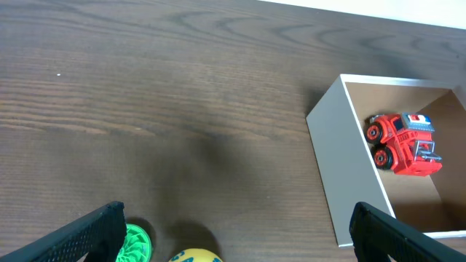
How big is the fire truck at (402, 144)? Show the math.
Physical size ≈ 8.2 cm
Edge pixels: (400, 114), (405, 174)
Size in pixels = √((405 - 400)² + (174 - 114)²) = 60 px
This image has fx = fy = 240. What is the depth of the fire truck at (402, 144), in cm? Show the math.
Distance from the camera = focal length · physical size / size in pixels = 240 · 8.2 / 60 = 32.8 cm
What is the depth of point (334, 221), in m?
0.294
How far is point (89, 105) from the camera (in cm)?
32.2
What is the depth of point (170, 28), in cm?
42.3
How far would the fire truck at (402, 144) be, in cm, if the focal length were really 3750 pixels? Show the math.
Distance from the camera = focal length · physical size / size in pixels = 3750 · 8.2 / 60 = 512.5 cm
